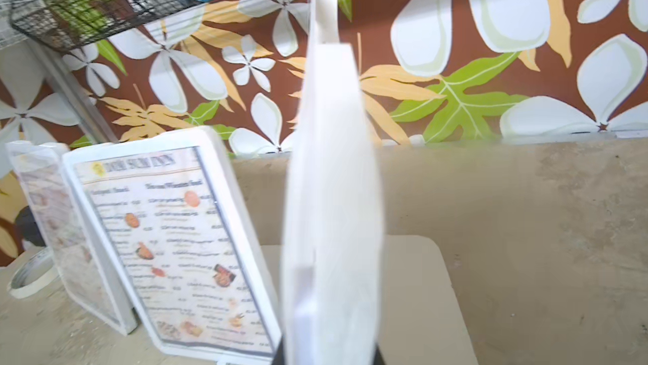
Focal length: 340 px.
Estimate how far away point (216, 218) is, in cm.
25.8
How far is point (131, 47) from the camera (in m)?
0.656
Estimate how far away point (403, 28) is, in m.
0.458
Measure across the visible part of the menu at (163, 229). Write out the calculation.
True span ≈ 18.9 cm
Opposite edges: (134, 155), (209, 347)
Span in pixels = √((209 - 134)² + (347 - 155)²) = 206 px
